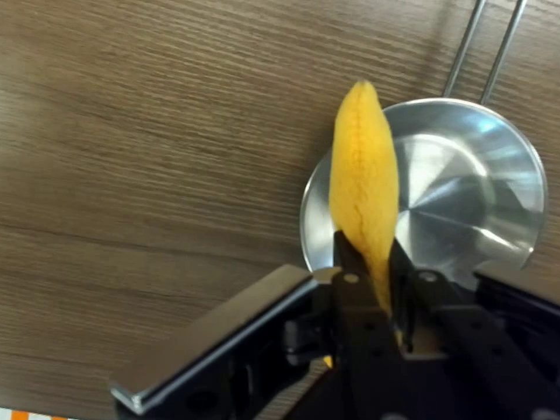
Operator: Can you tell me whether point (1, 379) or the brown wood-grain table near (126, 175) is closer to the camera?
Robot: The brown wood-grain table near (126, 175).
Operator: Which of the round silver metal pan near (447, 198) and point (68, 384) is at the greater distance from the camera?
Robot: Point (68, 384).
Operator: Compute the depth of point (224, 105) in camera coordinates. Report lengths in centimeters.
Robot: 24.3cm.
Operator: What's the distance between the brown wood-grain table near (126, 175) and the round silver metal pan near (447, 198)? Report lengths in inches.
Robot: 7.5in.
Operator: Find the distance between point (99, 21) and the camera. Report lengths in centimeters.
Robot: 23.1cm.
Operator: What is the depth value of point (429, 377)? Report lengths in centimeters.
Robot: 9.2cm.
